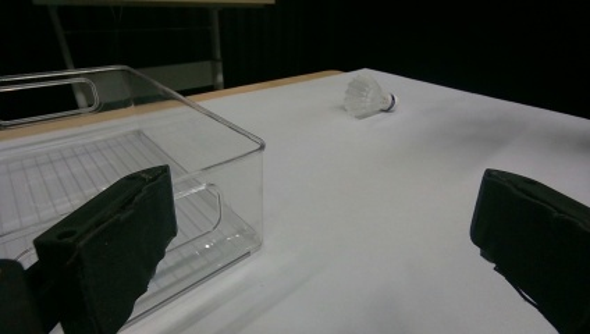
the spot at pixel (575, 220)/the spot at pixel (187, 192) farther from lens	The spot at pixel (187, 192)
the spot at pixel (479, 169) or the spot at pixel (523, 241) nearer camera	The spot at pixel (523, 241)
camera depth of the spot at pixel (219, 178)	0.159 meters
the spot at pixel (479, 169) distance from the spot at pixel (219, 178)	0.291 meters
the spot at pixel (518, 189) camera depth	0.076 meters
the spot at pixel (230, 100) depth	0.477 meters
